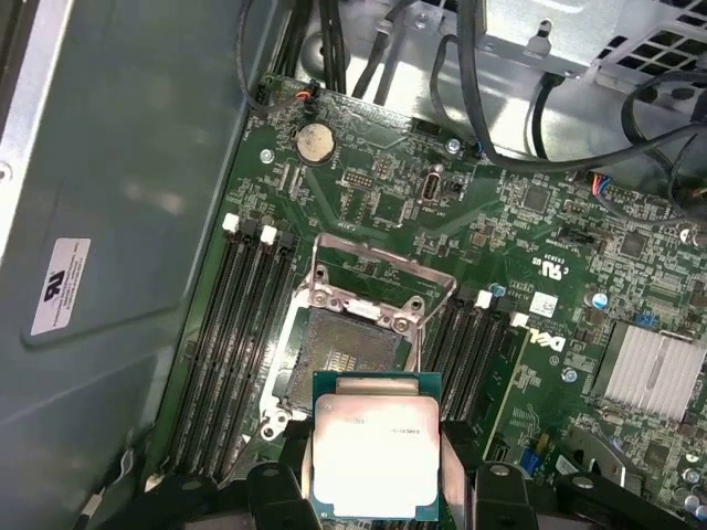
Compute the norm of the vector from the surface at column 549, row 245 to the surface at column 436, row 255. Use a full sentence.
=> The 3D distance between the surface at column 549, row 245 and the surface at column 436, row 255 comes to 2.5 inches.
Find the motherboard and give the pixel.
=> column 377, row 210
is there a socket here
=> yes
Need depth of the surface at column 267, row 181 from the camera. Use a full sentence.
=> From where the picture was taken, the surface at column 267, row 181 is about 9.6 inches away.
